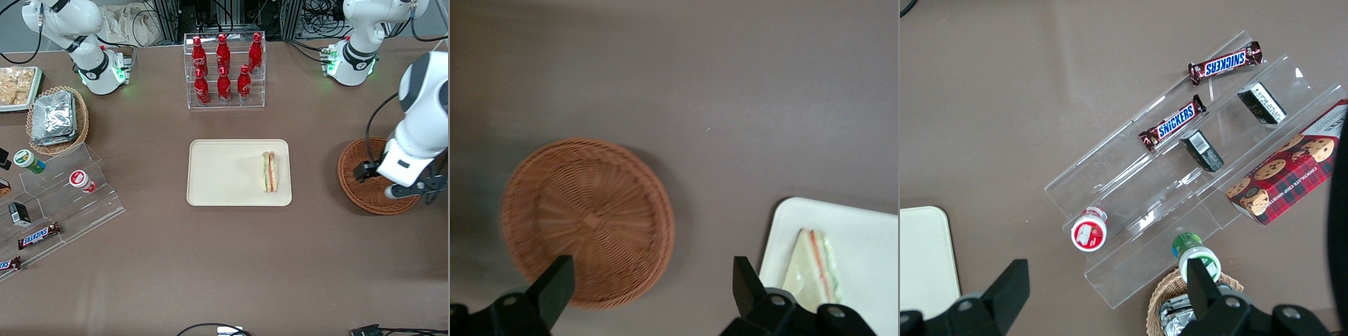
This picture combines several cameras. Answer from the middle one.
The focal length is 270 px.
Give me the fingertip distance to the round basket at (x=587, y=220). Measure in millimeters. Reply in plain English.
Distance from the claw tips to the round basket at (x=587, y=220) is estimated at 349 mm.
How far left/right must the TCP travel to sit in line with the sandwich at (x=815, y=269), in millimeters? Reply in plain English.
The side-to-side move that centers the gripper on the sandwich at (x=815, y=269) is 261 mm to the right.
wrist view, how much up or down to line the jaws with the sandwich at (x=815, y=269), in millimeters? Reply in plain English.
In the gripper's frame, the sandwich at (x=815, y=269) sits relative to its pointing line, up or down, at 172 mm down.
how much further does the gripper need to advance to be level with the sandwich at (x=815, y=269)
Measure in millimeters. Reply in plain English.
The along-axis distance from the fingertips to the sandwich at (x=815, y=269) works out to 288 mm.
